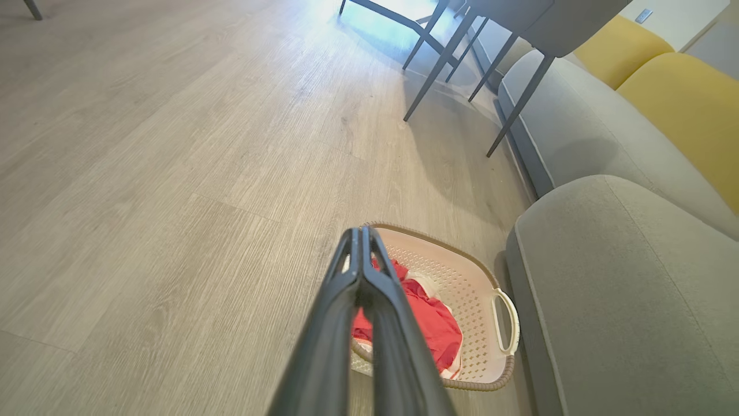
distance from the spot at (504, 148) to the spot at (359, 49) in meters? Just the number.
0.81
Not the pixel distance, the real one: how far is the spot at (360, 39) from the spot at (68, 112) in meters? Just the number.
1.20
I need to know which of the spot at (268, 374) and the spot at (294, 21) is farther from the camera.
spot at (294, 21)
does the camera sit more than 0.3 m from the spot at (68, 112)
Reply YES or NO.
YES
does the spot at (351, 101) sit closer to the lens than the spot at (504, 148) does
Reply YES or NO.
YES
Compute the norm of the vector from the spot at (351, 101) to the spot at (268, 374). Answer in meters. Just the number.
0.86
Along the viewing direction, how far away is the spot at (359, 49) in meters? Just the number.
1.32
